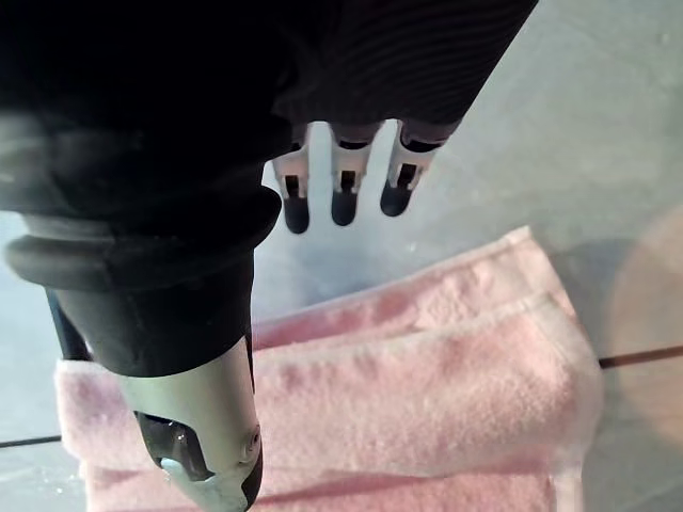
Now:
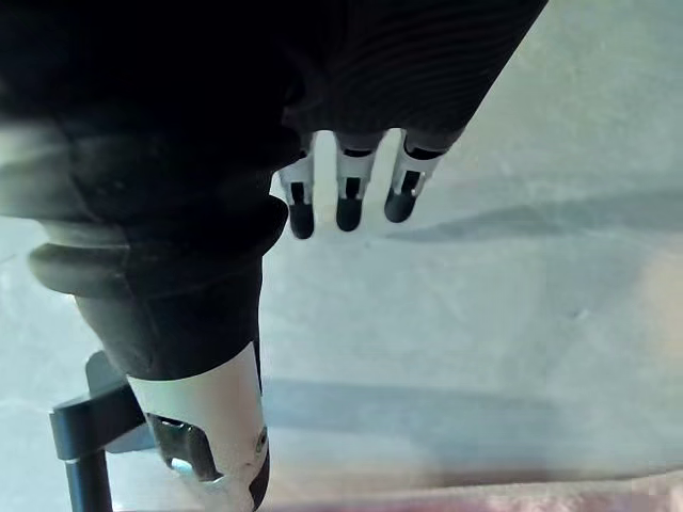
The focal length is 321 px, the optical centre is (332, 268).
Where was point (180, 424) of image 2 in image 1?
on the gripper
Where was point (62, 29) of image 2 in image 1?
on the gripper
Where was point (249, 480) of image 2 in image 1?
on the gripper
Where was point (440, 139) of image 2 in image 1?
on the gripper
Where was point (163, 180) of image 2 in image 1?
on the gripper
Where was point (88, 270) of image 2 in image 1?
on the gripper
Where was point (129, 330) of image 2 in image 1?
on the gripper
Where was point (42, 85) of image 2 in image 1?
on the gripper
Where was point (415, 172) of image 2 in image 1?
on the gripper
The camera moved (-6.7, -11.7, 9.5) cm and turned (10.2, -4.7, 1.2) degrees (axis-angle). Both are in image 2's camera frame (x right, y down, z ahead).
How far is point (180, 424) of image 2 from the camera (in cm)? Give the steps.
Same point in image 1: it moves with the camera, so can't triangulate
Estimated depth ≈ 7.4 cm
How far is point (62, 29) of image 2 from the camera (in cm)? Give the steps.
Same point in image 1: it moves with the camera, so can't triangulate
Estimated depth ≈ 3.2 cm
